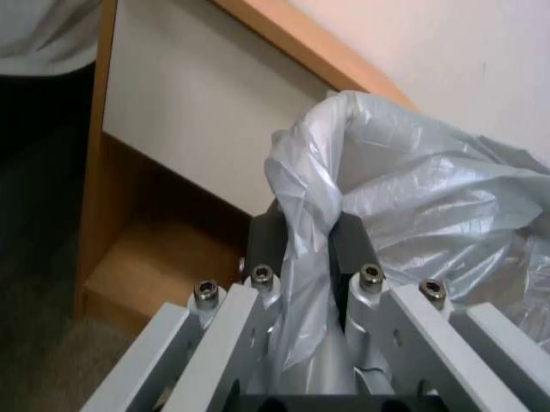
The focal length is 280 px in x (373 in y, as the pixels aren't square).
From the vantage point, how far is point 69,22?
1.060 feet

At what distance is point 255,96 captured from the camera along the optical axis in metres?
0.284

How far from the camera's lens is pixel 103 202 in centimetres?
39.2

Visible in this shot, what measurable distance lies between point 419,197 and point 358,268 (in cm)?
7.5

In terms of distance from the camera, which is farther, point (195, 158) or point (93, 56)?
point (93, 56)

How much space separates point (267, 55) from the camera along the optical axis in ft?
0.868

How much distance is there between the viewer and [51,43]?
0.998 ft

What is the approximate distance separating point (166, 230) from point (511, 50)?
2.443ft

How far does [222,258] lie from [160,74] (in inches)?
14.25

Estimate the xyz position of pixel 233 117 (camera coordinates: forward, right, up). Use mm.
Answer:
(296, -44, 70)

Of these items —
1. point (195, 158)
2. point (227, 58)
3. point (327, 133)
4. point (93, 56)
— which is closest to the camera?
point (327, 133)

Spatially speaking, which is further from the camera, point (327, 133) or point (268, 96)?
point (268, 96)

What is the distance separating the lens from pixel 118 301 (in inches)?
17.24

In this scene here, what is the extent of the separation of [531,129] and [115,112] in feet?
2.640

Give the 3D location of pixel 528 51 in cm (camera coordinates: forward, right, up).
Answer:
(55.6, 50.7, 23.2)

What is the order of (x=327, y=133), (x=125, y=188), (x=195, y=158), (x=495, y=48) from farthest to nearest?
(x=495, y=48) → (x=125, y=188) → (x=195, y=158) → (x=327, y=133)

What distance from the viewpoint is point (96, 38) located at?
379 millimetres

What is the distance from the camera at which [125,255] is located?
48.7cm

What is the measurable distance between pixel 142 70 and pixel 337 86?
19.4cm

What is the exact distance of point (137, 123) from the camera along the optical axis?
309mm

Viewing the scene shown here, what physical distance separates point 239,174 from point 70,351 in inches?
13.25

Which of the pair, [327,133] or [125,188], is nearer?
[327,133]

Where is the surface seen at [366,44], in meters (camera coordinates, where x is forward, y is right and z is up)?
(0.569, 0.185, 0.248)
